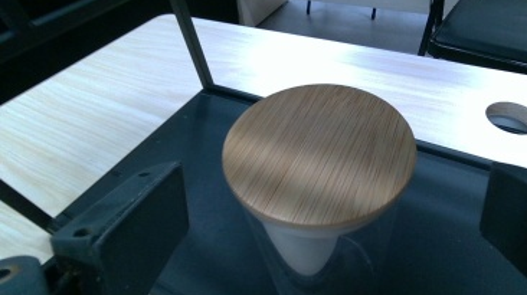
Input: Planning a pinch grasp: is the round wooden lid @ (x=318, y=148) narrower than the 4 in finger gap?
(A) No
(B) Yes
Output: (B) Yes
